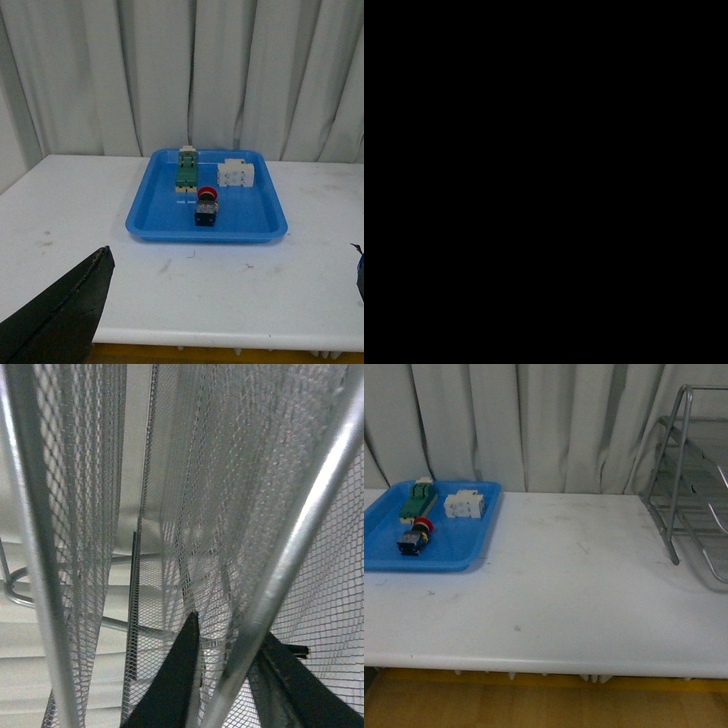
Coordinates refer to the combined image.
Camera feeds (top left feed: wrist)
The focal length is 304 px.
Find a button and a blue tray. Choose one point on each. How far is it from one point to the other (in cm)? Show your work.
Button: at (206, 206), depth ≈ 52.4 cm
Blue tray: at (265, 220), depth ≈ 54.5 cm
Offset in the image plane ≈ 10.8 cm
Depth offset = 54.5 − 52.4 = 2.1 cm
Straight-line distance = √(offset in the image plane² + depth offset²) = √(10.8² + 2.1²) = 11.0 cm
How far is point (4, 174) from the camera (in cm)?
63.3
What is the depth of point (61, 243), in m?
0.49
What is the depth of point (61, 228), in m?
0.52
